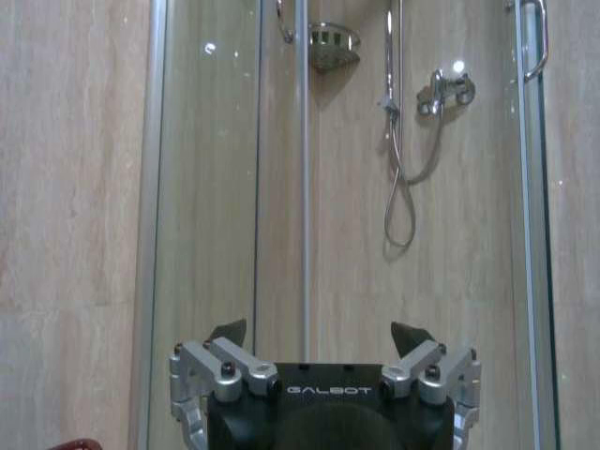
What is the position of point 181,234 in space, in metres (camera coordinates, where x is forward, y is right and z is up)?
(0.770, -0.313, -0.015)

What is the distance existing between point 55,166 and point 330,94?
1.142 meters

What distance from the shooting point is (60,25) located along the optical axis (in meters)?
0.669

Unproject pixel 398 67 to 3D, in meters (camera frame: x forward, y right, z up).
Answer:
(1.317, 0.405, 0.519)

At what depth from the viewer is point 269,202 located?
581 mm

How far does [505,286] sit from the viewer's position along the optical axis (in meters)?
1.031

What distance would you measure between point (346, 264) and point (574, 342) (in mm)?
779

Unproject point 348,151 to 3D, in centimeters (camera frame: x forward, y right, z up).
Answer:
(140.6, 19.8, 26.2)

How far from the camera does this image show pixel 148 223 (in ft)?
2.528

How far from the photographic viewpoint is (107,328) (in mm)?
711

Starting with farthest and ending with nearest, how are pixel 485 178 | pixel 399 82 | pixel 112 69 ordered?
pixel 399 82, pixel 485 178, pixel 112 69

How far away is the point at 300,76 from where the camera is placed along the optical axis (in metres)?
0.593

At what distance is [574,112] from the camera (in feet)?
3.233

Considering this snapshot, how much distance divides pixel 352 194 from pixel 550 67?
75.9 centimetres

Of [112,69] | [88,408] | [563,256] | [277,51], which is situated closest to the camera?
[277,51]

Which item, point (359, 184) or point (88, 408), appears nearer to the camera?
point (88, 408)

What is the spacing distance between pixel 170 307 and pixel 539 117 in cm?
96.3

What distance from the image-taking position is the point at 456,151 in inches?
45.78

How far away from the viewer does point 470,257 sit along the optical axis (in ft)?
3.603

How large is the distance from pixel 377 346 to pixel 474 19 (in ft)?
3.407

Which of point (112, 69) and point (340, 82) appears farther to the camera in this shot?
point (340, 82)

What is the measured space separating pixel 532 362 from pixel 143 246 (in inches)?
35.70

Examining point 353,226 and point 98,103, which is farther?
point 353,226
